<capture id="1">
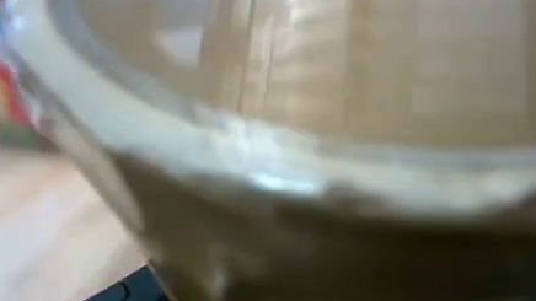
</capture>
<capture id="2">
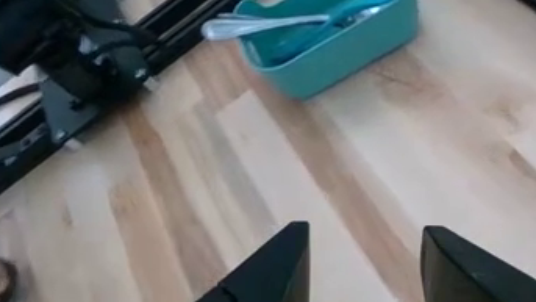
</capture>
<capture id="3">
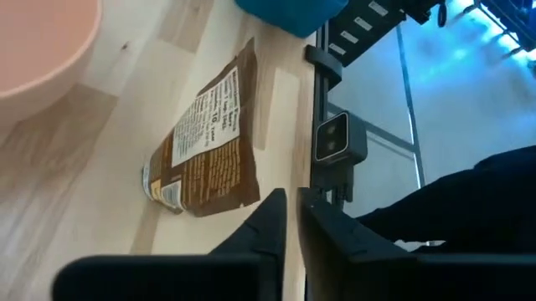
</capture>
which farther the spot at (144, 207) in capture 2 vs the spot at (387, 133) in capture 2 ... spot at (144, 207) in capture 2
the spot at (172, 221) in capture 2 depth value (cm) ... 46
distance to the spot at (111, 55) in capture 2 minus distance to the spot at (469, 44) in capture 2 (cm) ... 16
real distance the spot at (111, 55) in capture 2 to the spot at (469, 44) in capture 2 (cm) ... 37
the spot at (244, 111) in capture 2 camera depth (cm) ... 48
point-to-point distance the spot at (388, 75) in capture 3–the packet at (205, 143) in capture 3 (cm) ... 218
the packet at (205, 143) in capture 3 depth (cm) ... 14
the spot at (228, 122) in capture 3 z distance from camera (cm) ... 13
